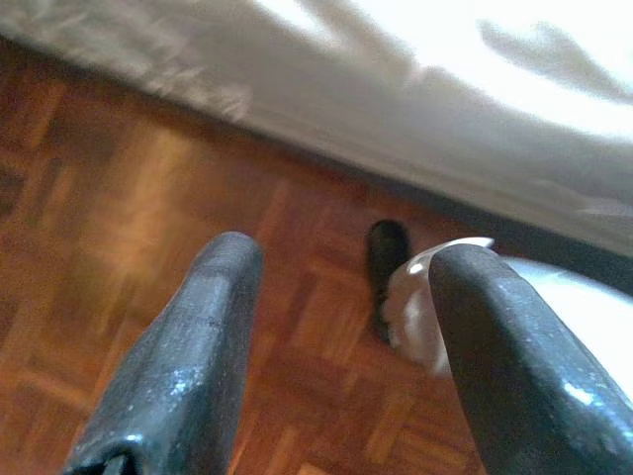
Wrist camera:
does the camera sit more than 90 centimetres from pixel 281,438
no
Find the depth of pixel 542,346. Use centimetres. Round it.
About 6 centimetres from the camera.
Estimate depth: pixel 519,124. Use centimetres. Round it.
About 26 centimetres from the camera.
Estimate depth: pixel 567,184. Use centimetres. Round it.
About 30 centimetres from the camera.
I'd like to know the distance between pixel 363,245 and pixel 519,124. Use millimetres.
approx 431 millimetres
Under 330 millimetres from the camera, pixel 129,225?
no
